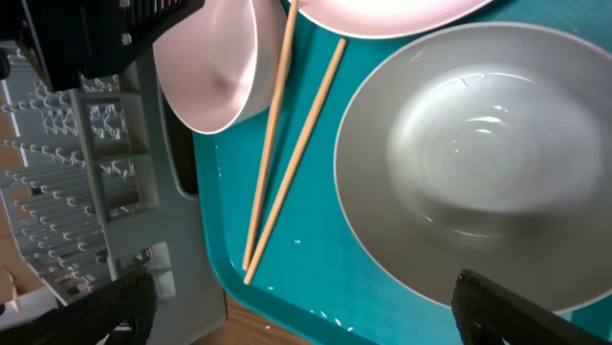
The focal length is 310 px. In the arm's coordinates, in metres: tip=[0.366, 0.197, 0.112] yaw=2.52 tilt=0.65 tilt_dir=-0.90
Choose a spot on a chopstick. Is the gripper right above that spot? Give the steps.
Chopstick: pixel (319, 100)
Going straight down, the gripper lands at: (414, 193)
Error right in the picture ≈ -0.070 m
Error up in the picture ≈ 0.051 m
Picture right, in the arm's axes = (cos(yaw), sin(yaw)) = (cos(2.52), sin(2.52)) = (-0.813, 0.582)
Picture up, in the arm's axes = (-sin(yaw), cos(yaw)) = (-0.582, -0.813)
Move = error right × picture right + error up × picture up = -0.070 × (-0.813, 0.582) + 0.051 × (-0.582, -0.813) = (0.027, -0.082) m
New position = tip + move = (0.366, 0.197) + (0.027, -0.082) = (0.393, 0.115) m
Length of the move = √(0.027² + (-0.082)²) = 0.086 m
Lined up (within 0.02 m)? 0.086 ≥ 0.02, so no
